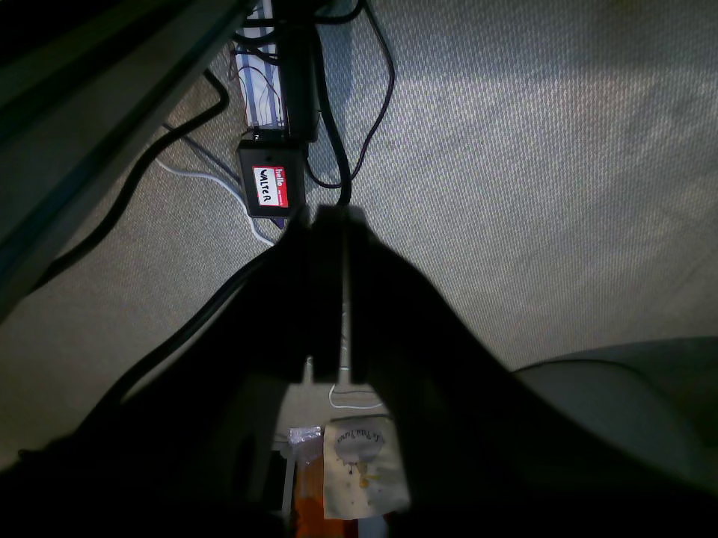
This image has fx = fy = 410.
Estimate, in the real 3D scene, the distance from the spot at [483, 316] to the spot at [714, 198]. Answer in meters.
0.43
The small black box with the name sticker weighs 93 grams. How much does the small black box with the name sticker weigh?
93 grams
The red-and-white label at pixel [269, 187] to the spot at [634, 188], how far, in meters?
0.59
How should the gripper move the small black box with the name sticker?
Grip it gently by its sides and keep clear of the nearby cables so they don't get snagged or pulled.
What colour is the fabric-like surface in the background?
It is a greyish beige.
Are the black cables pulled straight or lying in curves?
The black cables are lying in loose curves.
